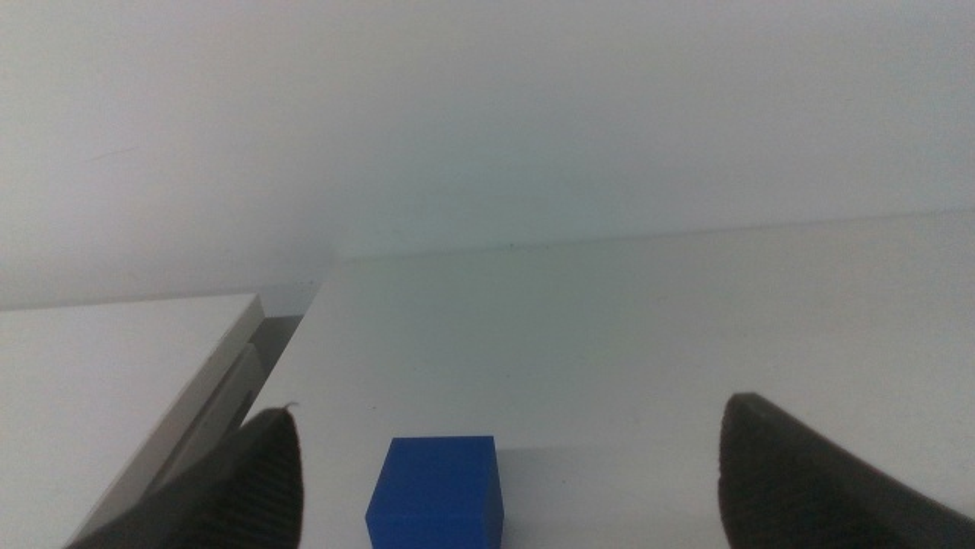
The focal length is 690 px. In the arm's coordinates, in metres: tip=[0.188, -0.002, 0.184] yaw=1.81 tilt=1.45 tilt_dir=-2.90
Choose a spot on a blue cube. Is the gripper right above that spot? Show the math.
Blue cube: at (434, 505)
Going straight down, the gripper lands: below the picture
Error right in the picture ≈ -0.035 m
Error up in the picture ≈ 0.125 m
Picture right, in the arm's axes = (cos(yaw), sin(yaw)) = (cos(1.81), sin(1.81)) = (-0.237, 0.972)
Picture up, in the arm's axes = (-sin(yaw), cos(yaw)) = (-0.972, -0.237)
Move = error right · picture right + error up · picture up = -0.035 · (-0.237, 0.972) + 0.125 · (-0.972, -0.237) = (-0.113, -0.064) m
Target = tip + move = (0.188, -0.002) + (-0.113, -0.064) = (0.075, -0.066) m
Length of the move = √((-0.113)² + (-0.064)²) = 0.130 m
Lined up (within 0.02 m)? 0.130 ≥ 0.02, so no
